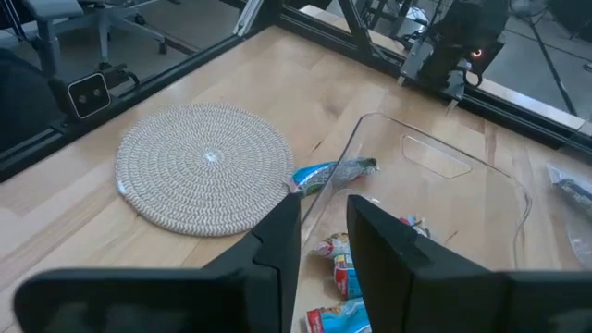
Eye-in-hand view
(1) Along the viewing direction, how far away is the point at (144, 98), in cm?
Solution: About 41.0 cm.
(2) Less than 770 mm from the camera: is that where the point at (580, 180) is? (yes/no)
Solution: Yes.
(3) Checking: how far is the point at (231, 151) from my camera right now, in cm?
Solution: The camera is 36.5 cm from the point at (231, 151).
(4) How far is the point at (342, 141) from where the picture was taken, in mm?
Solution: Roughly 438 mm from the viewpoint.
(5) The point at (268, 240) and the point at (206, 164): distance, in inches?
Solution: Looks like 11.4 in.
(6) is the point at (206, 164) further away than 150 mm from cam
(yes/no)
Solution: Yes.
